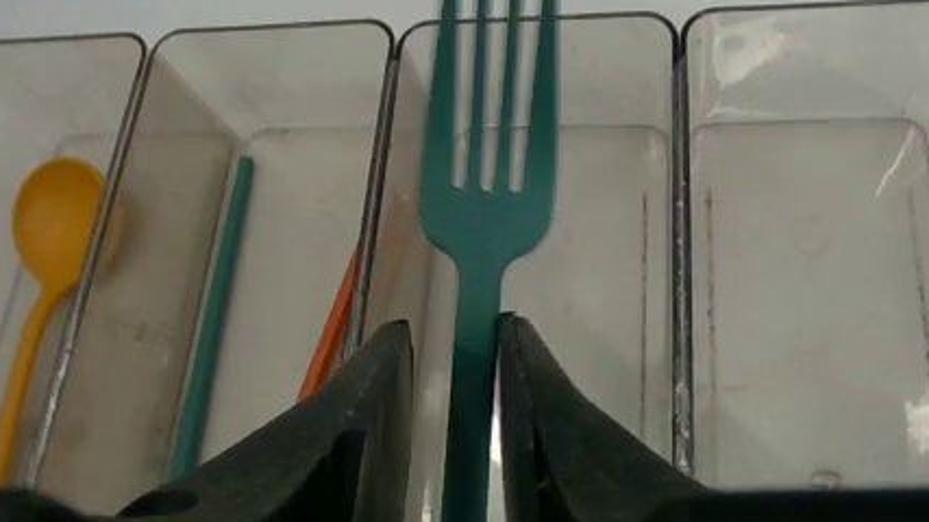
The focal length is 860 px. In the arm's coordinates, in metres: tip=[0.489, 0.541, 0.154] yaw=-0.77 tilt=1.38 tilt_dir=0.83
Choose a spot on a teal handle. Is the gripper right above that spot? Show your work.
Teal handle: pixel (212, 316)
Going straight down, the gripper lands at: (542, 476)
Gap right in the image ≈ -0.106 m
Gap up in the image ≈ 0.056 m
Image right, in the arm's axes = (cos(yaw), sin(yaw)) = (cos(-0.77), sin(-0.77)) = (0.718, -0.696)
Image up, in the arm's axes = (-sin(yaw), cos(yaw)) = (0.696, 0.718)
Move = gap right · image right + gap up · image up = -0.106 · (0.718, -0.696) + 0.056 · (0.696, 0.718) = (-0.037, 0.114) m
Goal = tip + move = (0.489, 0.541) + (-0.037, 0.114) = (0.452, 0.655) m
Length of the move = √((-0.037)² + 0.114²) = 0.120 m
Lined up (within 0.02 m)? 0.120 ≥ 0.02, so no
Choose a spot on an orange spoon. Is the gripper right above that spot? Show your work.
Orange spoon: pixel (57, 231)
Going straight down, the gripper lands at: (542, 476)
Gap right in the image ≈ -0.157 m
Gap up in the image ≈ 0.084 m
Image right, in the arm's axes = (cos(yaw), sin(yaw)) = (cos(-0.77), sin(-0.77)) = (0.718, -0.696)
Image up, in the arm's axes = (-sin(yaw), cos(yaw)) = (0.696, 0.718)
Move = gap right · image right + gap up · image up = -0.157 · (0.718, -0.696) + 0.084 · (0.696, 0.718) = (-0.054, 0.170) m
Goal = tip + move = (0.489, 0.541) + (-0.054, 0.170) = (0.435, 0.711) m
Length of the move = √((-0.054)² + 0.170²) = 0.178 m
Lined up (within 0.02 m)? 0.178 ≥ 0.02, so no
